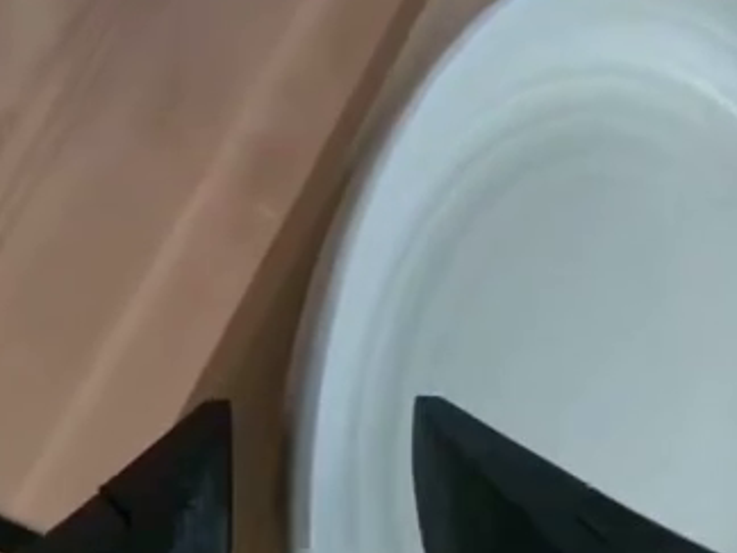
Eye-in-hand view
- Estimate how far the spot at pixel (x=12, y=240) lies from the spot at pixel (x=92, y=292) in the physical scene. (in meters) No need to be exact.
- 0.03 m
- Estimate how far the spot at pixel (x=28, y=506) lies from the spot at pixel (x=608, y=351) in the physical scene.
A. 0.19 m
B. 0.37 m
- A
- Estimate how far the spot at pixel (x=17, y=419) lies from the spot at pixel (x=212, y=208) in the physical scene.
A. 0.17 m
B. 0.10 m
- B
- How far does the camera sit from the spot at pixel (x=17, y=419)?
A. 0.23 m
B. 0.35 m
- A
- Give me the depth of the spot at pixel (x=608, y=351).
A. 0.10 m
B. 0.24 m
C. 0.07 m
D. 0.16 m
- D
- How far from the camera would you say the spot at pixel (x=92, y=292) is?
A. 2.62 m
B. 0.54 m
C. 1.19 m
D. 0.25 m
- D
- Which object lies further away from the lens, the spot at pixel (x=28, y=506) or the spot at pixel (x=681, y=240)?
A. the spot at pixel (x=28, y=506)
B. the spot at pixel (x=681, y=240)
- A
